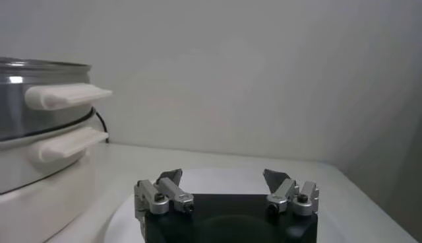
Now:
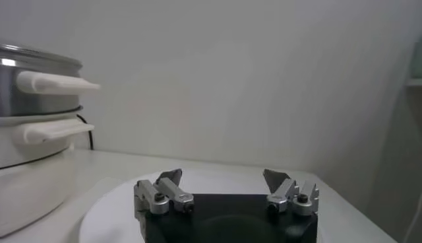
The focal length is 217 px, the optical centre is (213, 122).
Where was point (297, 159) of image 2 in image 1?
[317, 151]
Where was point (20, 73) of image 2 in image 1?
[28, 90]
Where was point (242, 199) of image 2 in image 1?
on the gripper
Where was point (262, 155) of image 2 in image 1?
[280, 147]
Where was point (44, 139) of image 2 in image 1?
[59, 158]
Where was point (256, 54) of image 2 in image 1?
[276, 40]
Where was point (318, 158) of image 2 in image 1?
[340, 150]
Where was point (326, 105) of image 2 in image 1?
[352, 95]
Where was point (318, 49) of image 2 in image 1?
[346, 32]
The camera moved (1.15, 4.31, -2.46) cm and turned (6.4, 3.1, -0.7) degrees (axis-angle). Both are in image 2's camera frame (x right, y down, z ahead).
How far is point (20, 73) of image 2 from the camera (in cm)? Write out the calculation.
Match in image 1: (28, 90)
Lens distortion: small
Without the rotation = (28, 90) rotated by (-6.4, -3.1, 0.7) degrees = (9, 111)
Disparity in y = 111 - 73 = 38 px
Pixels from centre = 111 - 122 = -11 px
Depth = (focal length * move down - pixels from centre * move ahead) / disparity = (217 * 4.31 - (-11) * (-2.46)) / 38 = (935.27 - 27.06) / 38 = 908.21 / 38 = 23.9 cm
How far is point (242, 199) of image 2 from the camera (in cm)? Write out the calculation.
Match in image 1: it moves with the camera, so can't triangulate
Estimated depth: about 16.2 cm
